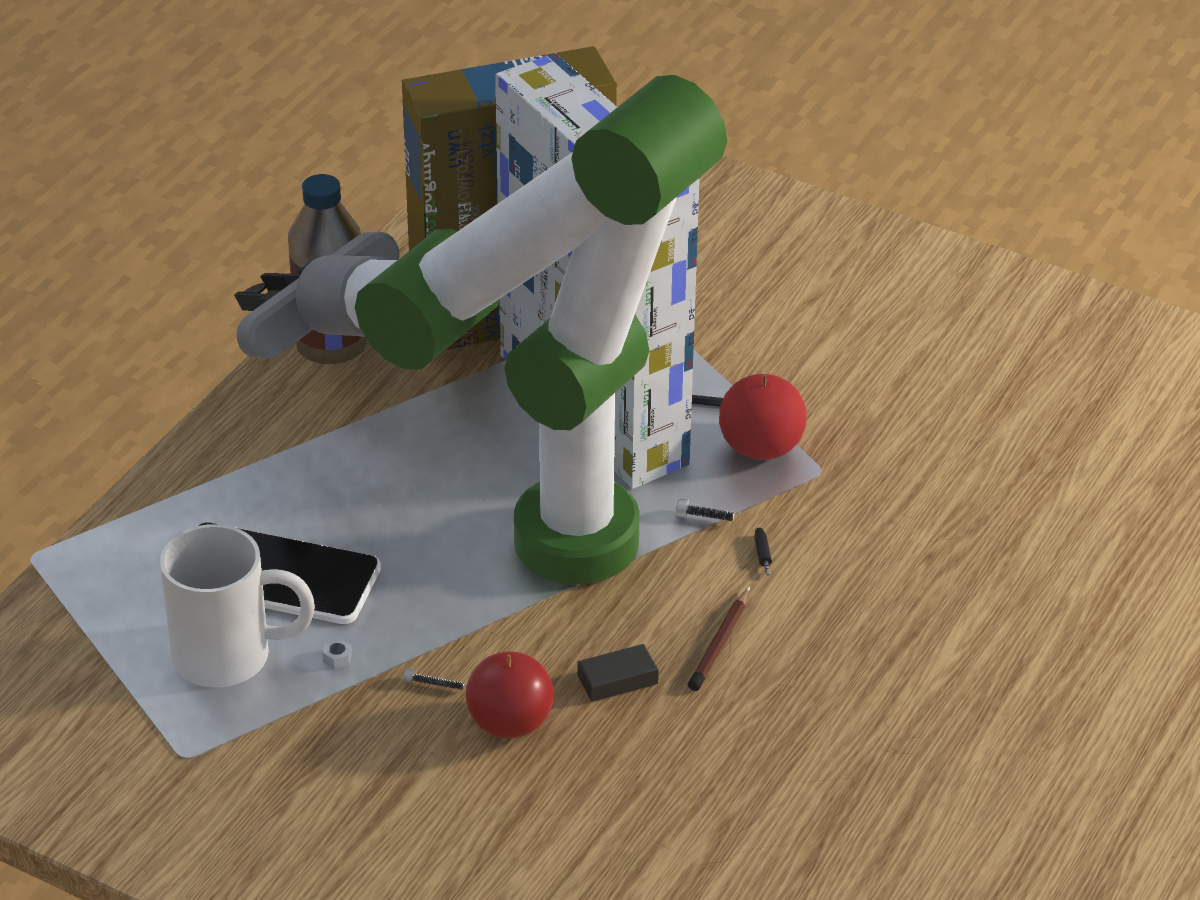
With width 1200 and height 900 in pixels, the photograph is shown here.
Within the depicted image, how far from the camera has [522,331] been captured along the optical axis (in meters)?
2.468

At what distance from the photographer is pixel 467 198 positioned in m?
2.437

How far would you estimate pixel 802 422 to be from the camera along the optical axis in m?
2.402

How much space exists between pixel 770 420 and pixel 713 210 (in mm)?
350

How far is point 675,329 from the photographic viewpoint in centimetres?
232.0

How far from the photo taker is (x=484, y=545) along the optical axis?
235.0 cm

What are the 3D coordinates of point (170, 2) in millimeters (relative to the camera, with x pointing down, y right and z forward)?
(-636, -611, 4378)

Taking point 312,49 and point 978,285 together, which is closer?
point 978,285

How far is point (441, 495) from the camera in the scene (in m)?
2.392

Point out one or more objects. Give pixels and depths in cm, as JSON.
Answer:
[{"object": "plug", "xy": [763, 549], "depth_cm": 233.7}, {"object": "nut", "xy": [337, 648], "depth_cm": 225.8}]

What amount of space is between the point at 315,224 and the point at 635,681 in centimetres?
47.6

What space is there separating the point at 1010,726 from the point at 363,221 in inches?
76.42

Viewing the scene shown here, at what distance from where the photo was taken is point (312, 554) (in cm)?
232.8

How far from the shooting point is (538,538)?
7.560 ft

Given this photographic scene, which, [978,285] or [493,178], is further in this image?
[978,285]

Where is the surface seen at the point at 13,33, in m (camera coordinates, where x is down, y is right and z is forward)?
(-0.584, -0.822, 4.316)

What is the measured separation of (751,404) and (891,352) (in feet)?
0.639

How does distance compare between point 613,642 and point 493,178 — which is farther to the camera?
point 493,178
